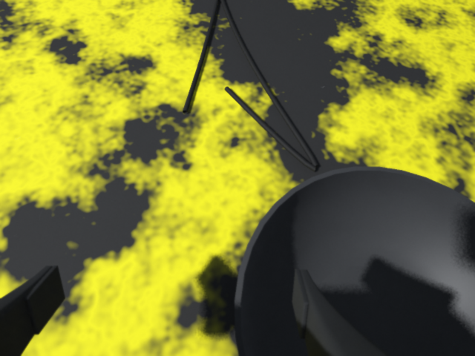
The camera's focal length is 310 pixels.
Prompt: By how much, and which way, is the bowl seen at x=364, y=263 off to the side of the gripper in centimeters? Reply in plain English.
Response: Lining my fingers up with the bowl seen at x=364, y=263 takes a sideways move of 11.1 cm right.

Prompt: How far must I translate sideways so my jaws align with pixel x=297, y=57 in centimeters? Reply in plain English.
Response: Seen from the wrist camera, pixel x=297, y=57 is offset from the fingertips by 8.3 cm right.

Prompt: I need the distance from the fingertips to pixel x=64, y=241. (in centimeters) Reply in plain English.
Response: The separation between the fingertips and pixel x=64, y=241 measures 12.2 cm.

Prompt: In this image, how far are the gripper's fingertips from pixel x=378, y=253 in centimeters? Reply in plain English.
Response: Distance from the fingertips to pixel x=378, y=253: 14.8 cm.

